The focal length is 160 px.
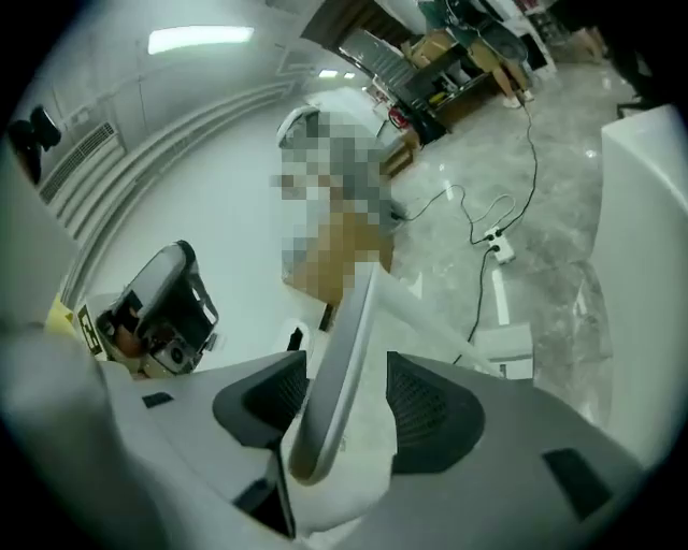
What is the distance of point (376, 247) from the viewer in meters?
1.300

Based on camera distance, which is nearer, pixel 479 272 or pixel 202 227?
pixel 479 272

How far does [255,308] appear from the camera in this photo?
140.6cm

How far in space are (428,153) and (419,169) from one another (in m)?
0.354

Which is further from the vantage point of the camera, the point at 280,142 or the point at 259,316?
the point at 259,316

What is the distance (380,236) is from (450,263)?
63.1 cm

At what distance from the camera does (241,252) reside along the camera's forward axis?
1.449 metres

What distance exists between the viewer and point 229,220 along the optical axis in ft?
4.723

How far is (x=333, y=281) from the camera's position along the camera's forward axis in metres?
1.225

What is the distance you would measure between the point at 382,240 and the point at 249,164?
1921 mm

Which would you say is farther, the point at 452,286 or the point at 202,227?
the point at 202,227

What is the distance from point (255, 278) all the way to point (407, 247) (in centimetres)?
143.9

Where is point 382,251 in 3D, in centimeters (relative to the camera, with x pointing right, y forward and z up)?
(30.4, 133.1, 18.5)

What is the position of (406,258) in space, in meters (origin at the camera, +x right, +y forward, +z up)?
(0.489, 1.253, 0.126)

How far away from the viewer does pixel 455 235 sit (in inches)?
37.71

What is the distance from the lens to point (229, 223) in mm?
1435

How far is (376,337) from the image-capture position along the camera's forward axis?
108.5 cm
